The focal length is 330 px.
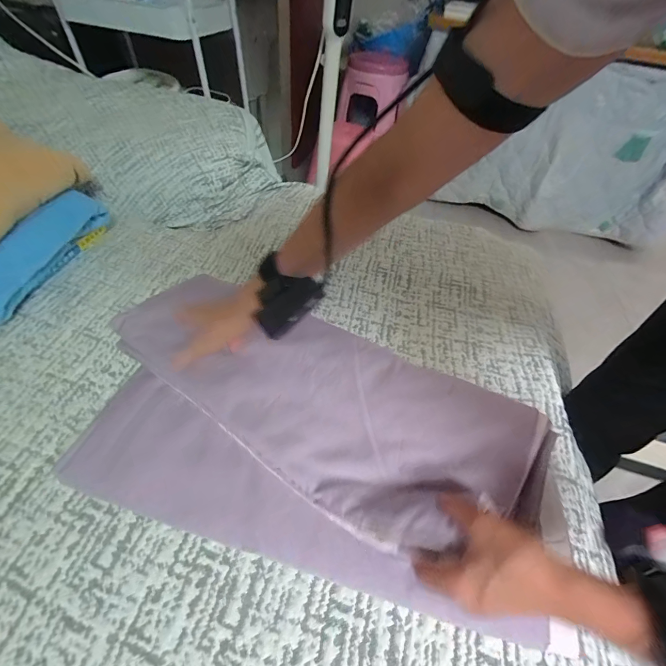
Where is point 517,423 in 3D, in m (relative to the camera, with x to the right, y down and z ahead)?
(0.218, 0.107, 0.394)

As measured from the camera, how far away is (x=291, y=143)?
1895 millimetres

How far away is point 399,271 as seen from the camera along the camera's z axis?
687 millimetres

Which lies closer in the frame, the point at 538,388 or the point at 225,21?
the point at 538,388

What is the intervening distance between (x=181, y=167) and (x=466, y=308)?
2.249 ft

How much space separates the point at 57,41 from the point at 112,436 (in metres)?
1.242

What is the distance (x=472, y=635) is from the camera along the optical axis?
326 millimetres

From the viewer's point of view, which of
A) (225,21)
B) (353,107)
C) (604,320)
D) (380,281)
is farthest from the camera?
(604,320)

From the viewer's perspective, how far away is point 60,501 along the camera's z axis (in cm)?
37.9

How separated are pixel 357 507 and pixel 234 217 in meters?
0.680

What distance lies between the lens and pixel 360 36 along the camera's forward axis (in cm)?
171.3

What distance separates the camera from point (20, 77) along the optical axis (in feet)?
2.924

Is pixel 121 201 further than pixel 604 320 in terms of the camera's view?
No

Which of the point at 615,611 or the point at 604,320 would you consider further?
the point at 604,320

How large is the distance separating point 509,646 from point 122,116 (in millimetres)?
1171

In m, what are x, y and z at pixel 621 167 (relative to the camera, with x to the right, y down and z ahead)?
(1.331, -0.766, 1.534)

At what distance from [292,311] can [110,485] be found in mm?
286

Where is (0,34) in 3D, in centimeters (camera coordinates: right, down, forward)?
(-90.6, -81.3, 90.5)

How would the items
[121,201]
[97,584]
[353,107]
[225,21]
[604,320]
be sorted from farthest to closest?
[604,320] > [353,107] > [225,21] > [121,201] > [97,584]

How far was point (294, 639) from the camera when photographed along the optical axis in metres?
0.315

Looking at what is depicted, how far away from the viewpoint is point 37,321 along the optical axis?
0.549 metres

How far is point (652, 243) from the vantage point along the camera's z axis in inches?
70.21

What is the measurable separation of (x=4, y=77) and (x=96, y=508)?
3.841 feet
